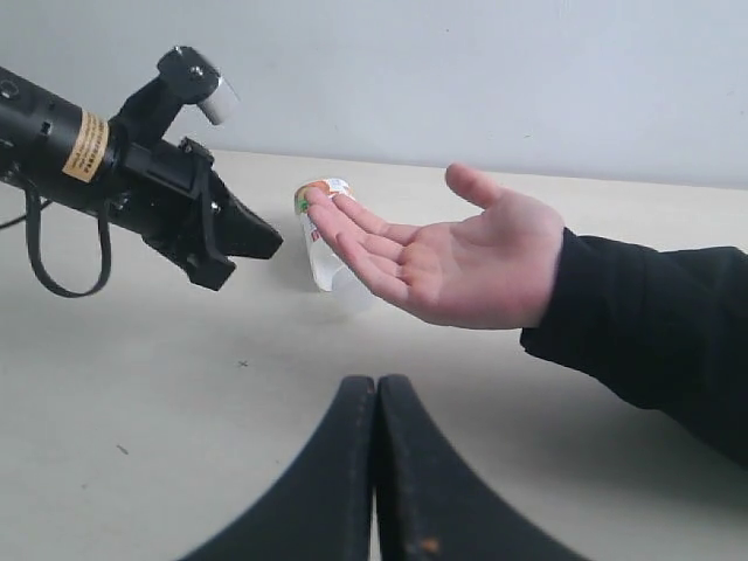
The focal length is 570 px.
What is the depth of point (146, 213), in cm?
34.5
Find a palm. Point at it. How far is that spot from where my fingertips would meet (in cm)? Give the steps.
Where the fingertips would meet: at (370, 410), depth: about 12.0 cm
Palm: at (479, 271), depth: about 32.1 cm
Forward = object depth - fingertip depth = 32.1 - 12.0 = 20.1 cm
Right of the fingertips: about 6.0 cm
Down from the fingertips: about -2.4 cm
Total distance = sqrt(forward^2 + right^2 + down^2) = sqrt(20.1^2 + 6.0^2 + (-2.4)^2) = 21.1 cm
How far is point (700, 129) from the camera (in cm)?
64.4
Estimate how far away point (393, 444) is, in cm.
8.9
